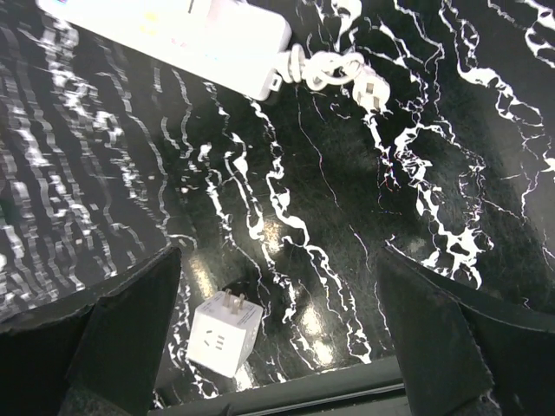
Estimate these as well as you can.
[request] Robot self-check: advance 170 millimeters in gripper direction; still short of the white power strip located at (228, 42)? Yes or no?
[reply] yes
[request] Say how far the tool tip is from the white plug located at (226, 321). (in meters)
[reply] 0.226 meters
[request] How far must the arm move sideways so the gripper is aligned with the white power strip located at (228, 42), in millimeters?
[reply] left by 49 millimeters
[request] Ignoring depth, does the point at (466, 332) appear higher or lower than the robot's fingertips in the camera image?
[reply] lower
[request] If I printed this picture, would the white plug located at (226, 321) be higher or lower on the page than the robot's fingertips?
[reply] lower
